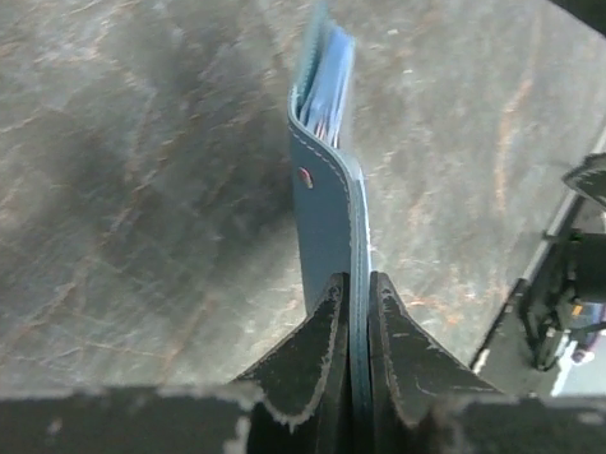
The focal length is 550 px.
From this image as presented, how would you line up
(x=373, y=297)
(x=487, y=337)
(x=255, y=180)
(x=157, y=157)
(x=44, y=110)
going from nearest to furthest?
1. (x=373, y=297)
2. (x=44, y=110)
3. (x=157, y=157)
4. (x=255, y=180)
5. (x=487, y=337)

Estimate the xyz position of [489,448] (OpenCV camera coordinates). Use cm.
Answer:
(1.1, 1.3, 3.1)

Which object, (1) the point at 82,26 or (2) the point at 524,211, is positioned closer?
(1) the point at 82,26

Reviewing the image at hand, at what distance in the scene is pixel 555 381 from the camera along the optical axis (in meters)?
0.469

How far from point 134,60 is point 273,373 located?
0.499 feet

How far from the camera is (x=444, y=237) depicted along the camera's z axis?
34.2 cm

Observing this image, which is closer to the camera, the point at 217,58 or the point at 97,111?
the point at 97,111

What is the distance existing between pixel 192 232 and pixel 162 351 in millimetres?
45

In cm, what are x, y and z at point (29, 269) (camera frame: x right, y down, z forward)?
(-8.3, 1.3, 18.0)

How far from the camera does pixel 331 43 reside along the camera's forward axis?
0.564 ft

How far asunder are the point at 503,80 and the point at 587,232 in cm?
17.2

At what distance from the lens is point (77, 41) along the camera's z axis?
0.615 feet

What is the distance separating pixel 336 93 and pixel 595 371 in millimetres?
522

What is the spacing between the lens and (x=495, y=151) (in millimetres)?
389

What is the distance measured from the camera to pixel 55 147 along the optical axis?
0.603ft

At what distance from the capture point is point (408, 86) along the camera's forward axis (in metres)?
0.313

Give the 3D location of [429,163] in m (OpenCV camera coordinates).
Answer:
(0.077, -0.039, 0.330)

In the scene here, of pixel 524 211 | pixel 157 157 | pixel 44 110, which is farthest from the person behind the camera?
pixel 524 211

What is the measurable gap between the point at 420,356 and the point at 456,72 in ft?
0.984

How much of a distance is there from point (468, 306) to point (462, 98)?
0.459 ft

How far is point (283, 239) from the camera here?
0.819 feet

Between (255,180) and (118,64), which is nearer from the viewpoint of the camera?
(118,64)

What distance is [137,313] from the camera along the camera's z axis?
0.204 meters
